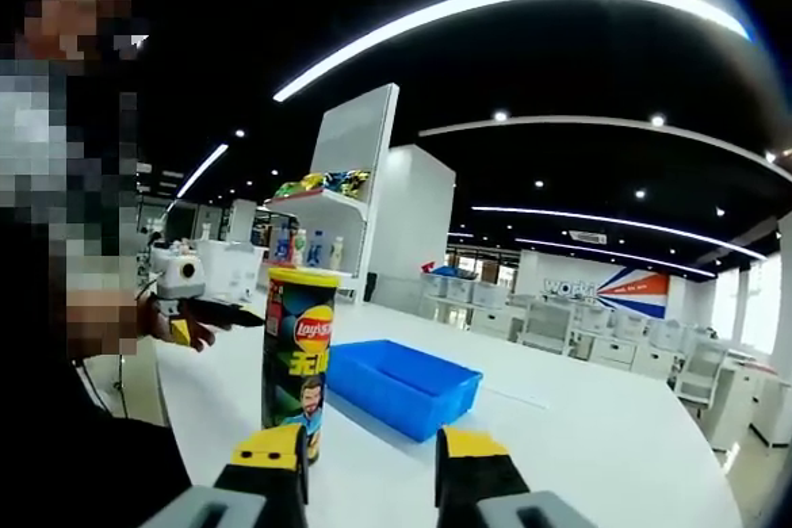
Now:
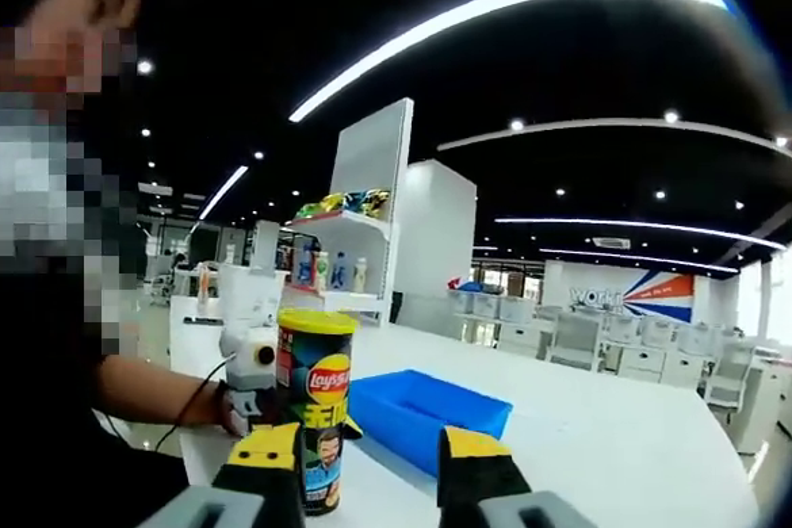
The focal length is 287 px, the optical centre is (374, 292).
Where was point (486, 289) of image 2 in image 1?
[460, 274]
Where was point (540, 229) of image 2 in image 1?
[517, 219]
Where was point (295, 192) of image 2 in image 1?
[274, 172]
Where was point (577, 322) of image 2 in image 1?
[549, 311]
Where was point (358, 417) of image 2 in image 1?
[336, 380]
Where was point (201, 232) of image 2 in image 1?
[177, 210]
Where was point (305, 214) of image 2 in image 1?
[284, 192]
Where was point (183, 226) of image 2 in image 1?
[160, 204]
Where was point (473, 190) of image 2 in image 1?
[452, 177]
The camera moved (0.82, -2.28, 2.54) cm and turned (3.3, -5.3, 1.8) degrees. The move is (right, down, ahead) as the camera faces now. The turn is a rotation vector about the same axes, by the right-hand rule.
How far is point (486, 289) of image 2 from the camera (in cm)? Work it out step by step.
Match in image 1: (460, 274)
Lens distortion: small
Corrected for the turn = (460, 274) rotated by (-3.3, 5.3, -1.8) degrees = (489, 287)
Parallax in x = 489 - 486 = 3 px, too small to triangulate
Estimated depth ≈ 284.1 cm
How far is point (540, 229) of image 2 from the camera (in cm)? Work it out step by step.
Match in image 1: (517, 219)
Lens distortion: too large to triangulate
Estimated depth ≈ 499.1 cm
